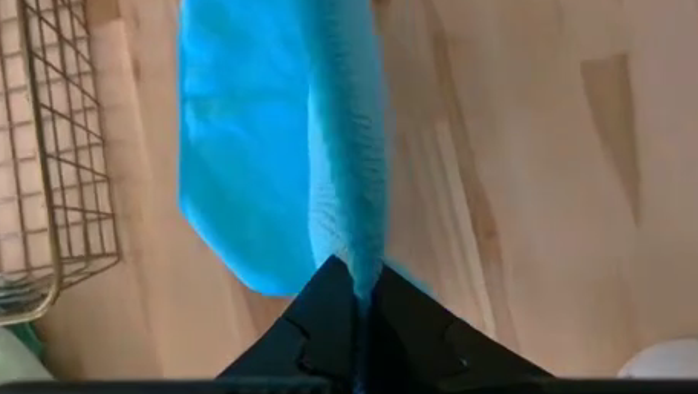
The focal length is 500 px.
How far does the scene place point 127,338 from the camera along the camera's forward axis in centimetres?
36.0

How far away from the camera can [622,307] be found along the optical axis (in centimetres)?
34.4

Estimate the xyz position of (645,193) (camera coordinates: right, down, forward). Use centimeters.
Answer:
(19.8, -0.2, 34.4)

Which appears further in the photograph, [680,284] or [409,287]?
[680,284]

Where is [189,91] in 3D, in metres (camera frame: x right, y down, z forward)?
(-0.115, -0.076, 0.347)

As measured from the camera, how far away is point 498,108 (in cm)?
35.2

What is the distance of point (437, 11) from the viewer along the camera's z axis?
0.357 meters

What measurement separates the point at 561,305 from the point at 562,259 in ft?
0.103

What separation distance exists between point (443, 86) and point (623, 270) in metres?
0.174

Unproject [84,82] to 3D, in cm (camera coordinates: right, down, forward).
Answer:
(-20.7, -9.0, 37.2)

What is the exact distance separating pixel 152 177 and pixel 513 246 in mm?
267

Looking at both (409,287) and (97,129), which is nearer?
(409,287)

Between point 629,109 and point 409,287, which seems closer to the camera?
point 409,287

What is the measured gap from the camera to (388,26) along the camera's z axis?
359mm

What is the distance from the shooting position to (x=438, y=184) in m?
0.355

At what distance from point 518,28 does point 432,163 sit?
0.364 feet

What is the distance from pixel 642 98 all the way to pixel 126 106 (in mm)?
369

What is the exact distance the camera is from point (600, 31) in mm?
349

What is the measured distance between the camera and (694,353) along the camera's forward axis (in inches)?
13.06

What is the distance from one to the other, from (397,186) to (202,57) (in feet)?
0.540

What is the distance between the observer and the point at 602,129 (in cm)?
34.7
